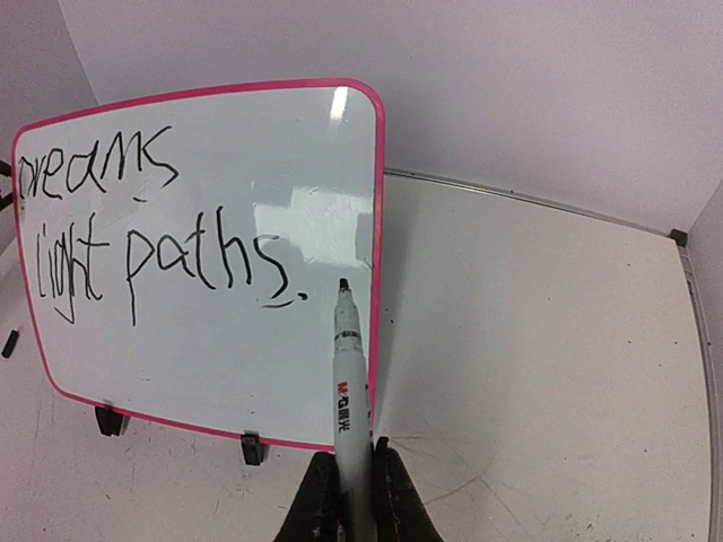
Question: What is the depth value of the spot at pixel (x=438, y=142) in mm?
Answer: approx. 525 mm

Question: In the actual world, the whiteboard at pixel (x=202, y=374) is how far from the white marker at pixel (x=350, y=383) in mm?
Answer: approx. 230 mm

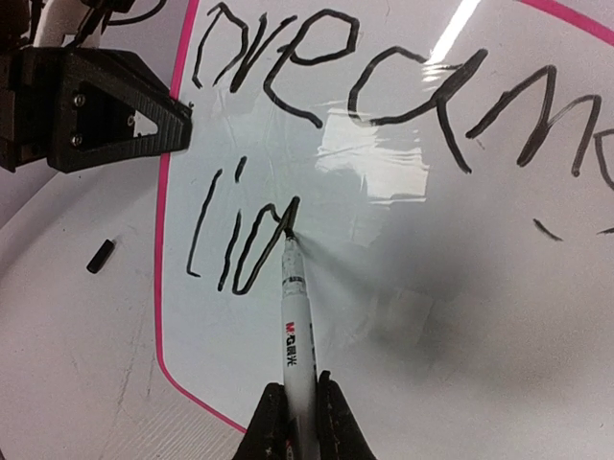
Question: What is the depth value of the white marker at pixel (x=297, y=345) in mm?
Answer: approx. 92 mm

Question: In the actual world, the partial stroke at pixel (x=249, y=240) is how far from the white marker at pixel (x=297, y=345) in mm?
Answer: approx. 66 mm

